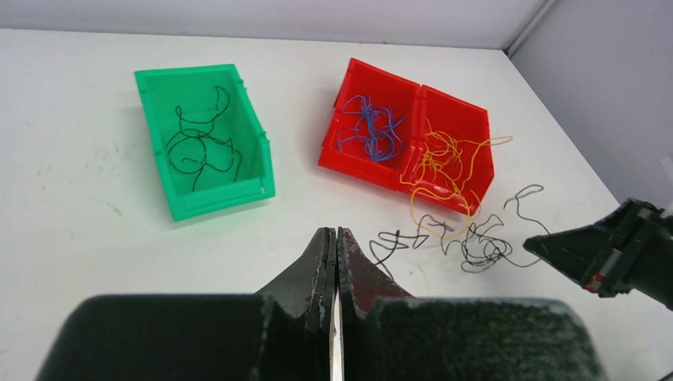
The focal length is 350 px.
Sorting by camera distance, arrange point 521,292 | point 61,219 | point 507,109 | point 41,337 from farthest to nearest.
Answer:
point 507,109, point 521,292, point 61,219, point 41,337

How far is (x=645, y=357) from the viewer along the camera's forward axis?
1.588ft

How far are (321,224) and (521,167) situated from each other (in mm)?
409

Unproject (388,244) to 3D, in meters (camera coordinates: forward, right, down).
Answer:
(0.471, 0.064, 0.069)

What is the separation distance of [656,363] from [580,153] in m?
0.425

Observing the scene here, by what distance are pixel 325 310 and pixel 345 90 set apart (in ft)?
1.468

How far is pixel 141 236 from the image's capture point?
0.388m

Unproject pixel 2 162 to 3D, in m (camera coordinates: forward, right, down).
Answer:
(0.389, -0.387, -0.036)

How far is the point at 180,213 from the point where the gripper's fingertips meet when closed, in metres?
0.290

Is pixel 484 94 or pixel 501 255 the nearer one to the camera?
pixel 501 255

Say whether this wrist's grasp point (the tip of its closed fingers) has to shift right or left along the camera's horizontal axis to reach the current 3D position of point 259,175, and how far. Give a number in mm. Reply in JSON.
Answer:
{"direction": "left", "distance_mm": 102}

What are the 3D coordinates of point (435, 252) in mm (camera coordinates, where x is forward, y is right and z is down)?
(485, 132, 81)

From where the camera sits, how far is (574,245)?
369 mm

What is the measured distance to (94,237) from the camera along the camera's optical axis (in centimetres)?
37.3

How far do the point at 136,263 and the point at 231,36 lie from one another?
440 millimetres

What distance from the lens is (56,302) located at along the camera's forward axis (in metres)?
0.334

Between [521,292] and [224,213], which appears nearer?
[224,213]

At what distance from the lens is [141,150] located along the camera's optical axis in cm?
44.2

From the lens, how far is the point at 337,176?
19.96 inches

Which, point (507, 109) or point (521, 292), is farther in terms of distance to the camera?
point (507, 109)

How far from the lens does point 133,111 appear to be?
469 millimetres

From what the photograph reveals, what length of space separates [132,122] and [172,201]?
170mm

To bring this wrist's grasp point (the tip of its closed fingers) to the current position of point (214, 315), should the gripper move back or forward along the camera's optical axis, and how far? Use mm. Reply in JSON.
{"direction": "back", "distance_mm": 117}

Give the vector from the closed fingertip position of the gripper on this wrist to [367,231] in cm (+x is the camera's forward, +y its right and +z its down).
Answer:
(32.3, 3.8, 3.2)

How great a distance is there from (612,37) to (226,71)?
0.727m

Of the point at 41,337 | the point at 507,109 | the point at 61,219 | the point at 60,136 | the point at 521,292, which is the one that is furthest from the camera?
the point at 507,109

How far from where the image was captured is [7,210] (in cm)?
36.4
